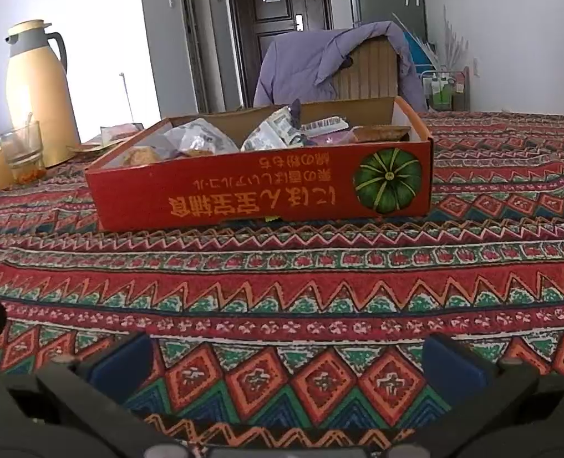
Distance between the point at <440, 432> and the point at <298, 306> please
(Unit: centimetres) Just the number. 20.1
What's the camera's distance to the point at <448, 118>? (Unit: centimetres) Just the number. 67.4
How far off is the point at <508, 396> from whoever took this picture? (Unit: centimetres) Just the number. 6.7
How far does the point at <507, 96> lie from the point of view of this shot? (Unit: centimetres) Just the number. 137.5
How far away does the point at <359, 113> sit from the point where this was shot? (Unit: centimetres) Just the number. 52.5
